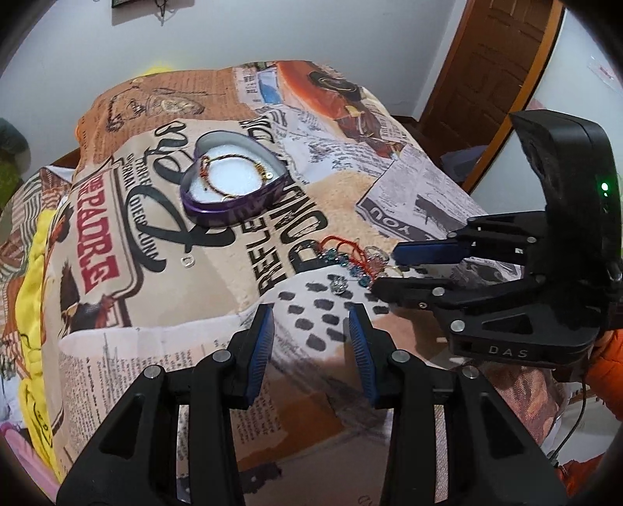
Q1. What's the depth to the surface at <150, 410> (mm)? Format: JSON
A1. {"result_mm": 47}

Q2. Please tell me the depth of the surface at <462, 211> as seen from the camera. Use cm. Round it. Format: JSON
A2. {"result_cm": 32}

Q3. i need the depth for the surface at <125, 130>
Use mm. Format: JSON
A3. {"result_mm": 274}

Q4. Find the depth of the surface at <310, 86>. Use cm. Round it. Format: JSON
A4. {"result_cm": 54}

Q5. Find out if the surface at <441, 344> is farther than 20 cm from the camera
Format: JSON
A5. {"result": false}

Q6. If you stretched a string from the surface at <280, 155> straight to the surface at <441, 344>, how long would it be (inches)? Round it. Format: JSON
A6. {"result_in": 10}

